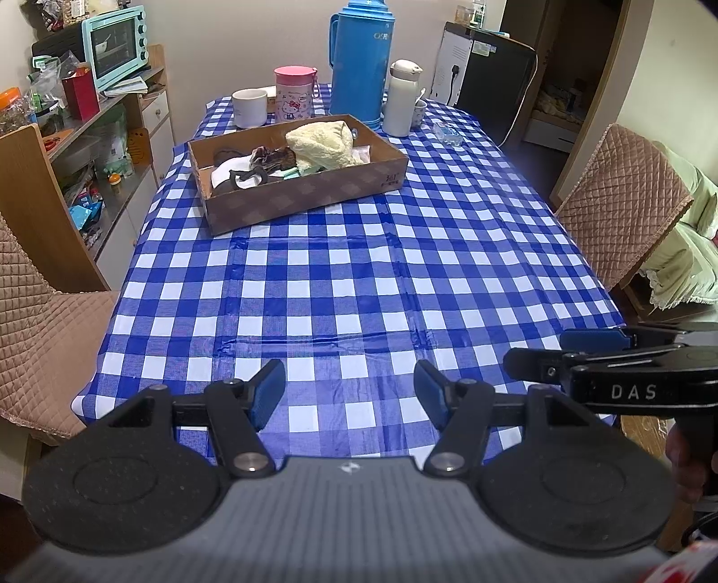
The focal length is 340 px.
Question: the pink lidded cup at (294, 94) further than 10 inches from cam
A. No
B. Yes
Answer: B

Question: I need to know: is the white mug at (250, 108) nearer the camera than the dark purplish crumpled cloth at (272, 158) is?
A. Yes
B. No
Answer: B

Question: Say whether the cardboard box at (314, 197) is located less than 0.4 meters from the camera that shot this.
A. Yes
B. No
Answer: B

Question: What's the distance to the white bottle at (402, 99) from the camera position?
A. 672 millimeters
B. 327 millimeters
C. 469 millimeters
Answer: A

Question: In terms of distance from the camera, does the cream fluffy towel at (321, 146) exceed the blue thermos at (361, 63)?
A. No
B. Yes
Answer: A

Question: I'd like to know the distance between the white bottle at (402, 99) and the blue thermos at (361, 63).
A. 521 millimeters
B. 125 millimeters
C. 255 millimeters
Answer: B

